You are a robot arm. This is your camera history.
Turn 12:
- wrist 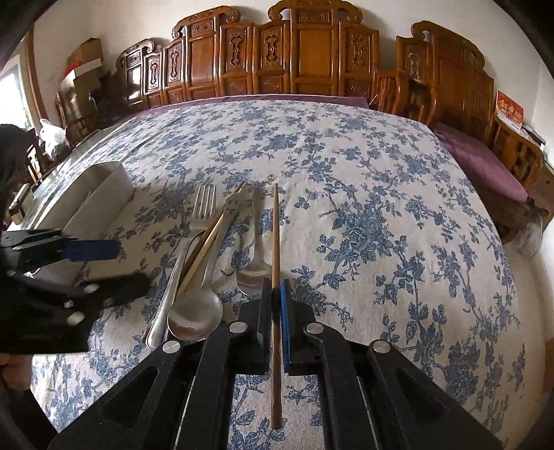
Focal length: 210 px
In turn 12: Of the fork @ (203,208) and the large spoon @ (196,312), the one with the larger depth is the fork.
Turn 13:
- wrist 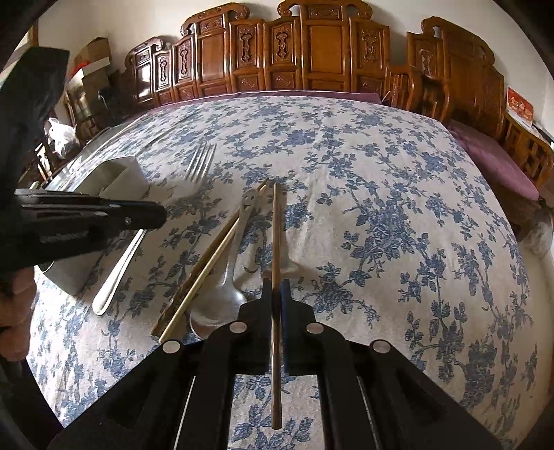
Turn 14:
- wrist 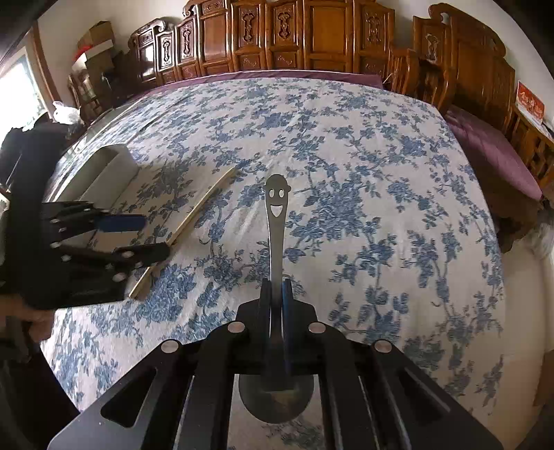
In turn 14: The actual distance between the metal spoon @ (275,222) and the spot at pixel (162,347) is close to eleven centimetres.
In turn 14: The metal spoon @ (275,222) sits fifteen centimetres from the camera.
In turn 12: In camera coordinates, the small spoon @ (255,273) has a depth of eighteen centimetres.
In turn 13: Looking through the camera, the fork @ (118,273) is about eighteen centimetres away.
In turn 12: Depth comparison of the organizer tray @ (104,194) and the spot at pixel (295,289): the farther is the organizer tray @ (104,194).
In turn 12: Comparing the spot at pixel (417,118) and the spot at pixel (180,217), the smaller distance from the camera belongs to the spot at pixel (180,217).
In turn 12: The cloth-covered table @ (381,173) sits twenty-six centimetres from the camera.
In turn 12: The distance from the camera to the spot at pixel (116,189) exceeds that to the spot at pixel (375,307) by eight centimetres.
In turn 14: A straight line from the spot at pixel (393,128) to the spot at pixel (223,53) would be one hundred twenty-six centimetres long.
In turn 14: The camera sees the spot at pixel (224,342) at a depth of seven centimetres.
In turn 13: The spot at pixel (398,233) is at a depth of eighteen centimetres.
